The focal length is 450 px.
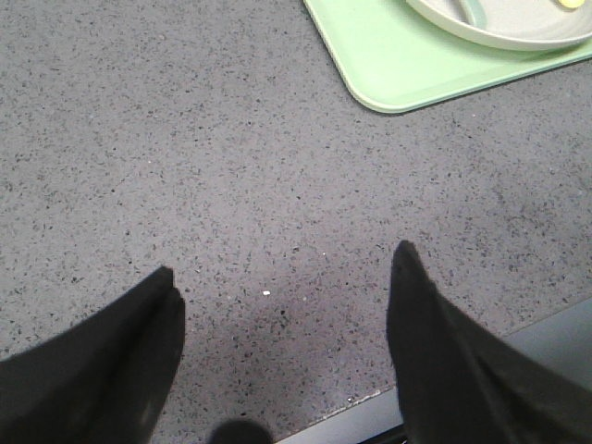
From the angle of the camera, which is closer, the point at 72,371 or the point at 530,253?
the point at 72,371

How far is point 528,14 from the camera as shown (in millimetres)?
398

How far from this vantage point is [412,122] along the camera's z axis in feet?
1.133

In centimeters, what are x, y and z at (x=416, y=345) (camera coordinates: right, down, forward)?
(2.7, 3.2, 10.1)

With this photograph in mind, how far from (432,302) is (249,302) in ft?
0.645

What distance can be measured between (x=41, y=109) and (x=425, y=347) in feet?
1.066

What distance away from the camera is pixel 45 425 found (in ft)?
0.204

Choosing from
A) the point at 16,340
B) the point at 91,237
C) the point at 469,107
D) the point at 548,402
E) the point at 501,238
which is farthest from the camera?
the point at 469,107

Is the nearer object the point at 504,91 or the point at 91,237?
the point at 91,237

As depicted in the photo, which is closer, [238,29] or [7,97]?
[7,97]

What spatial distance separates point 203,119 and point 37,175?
0.381ft

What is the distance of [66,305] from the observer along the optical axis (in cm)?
27.0

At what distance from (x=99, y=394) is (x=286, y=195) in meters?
0.241

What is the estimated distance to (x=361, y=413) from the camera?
0.253 metres

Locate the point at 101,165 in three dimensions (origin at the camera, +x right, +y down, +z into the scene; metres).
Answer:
(-0.133, -0.025, 0.311)

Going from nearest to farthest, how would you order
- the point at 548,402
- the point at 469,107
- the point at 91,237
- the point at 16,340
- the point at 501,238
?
the point at 548,402, the point at 16,340, the point at 91,237, the point at 501,238, the point at 469,107

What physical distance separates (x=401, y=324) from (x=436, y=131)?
25.9 centimetres

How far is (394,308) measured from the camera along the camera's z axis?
0.117m

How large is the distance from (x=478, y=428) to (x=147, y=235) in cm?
25.2

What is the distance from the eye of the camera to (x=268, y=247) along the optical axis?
0.968 feet

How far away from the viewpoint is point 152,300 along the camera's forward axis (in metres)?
0.093

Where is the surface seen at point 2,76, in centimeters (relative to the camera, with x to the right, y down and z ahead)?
(-21.6, -9.2, 33.5)

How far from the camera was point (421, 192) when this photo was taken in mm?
320
